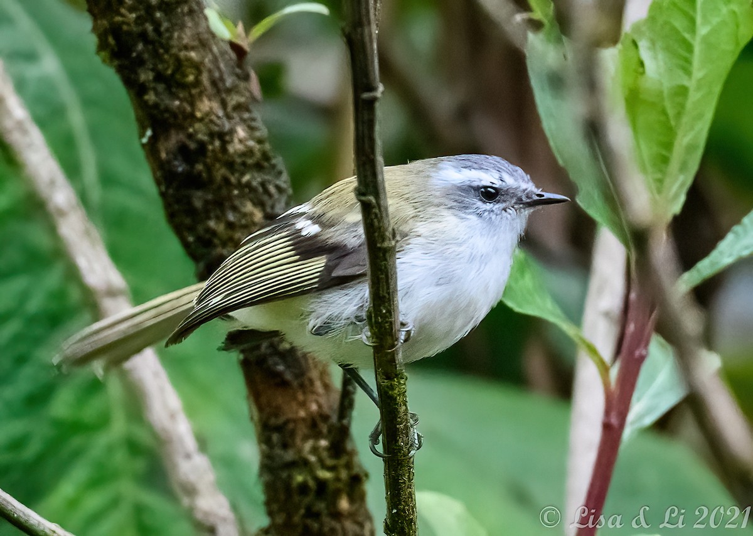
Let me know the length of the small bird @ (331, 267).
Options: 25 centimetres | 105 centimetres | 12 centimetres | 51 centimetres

12 centimetres

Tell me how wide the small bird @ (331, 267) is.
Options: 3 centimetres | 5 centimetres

5 centimetres

